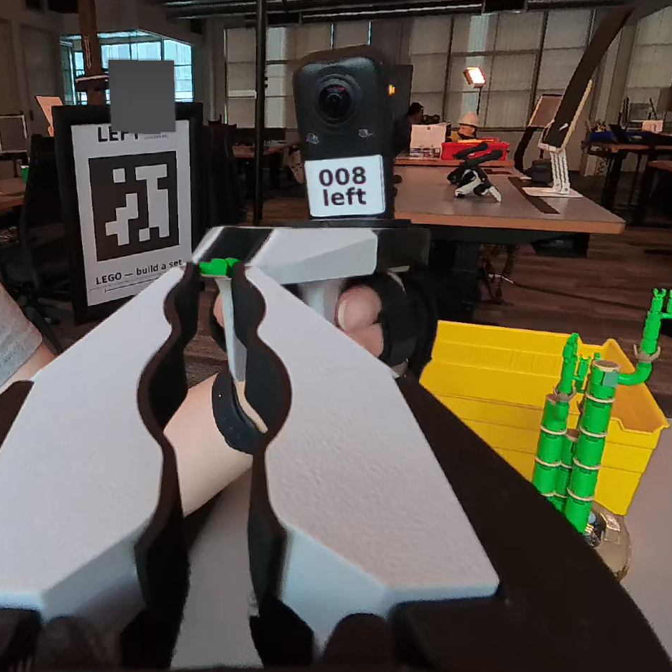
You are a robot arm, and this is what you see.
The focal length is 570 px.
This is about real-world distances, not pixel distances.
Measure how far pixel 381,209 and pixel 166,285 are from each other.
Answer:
201 mm
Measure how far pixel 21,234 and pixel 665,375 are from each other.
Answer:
2780 mm
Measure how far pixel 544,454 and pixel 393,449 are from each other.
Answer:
408 mm
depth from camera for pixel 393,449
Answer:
86 mm
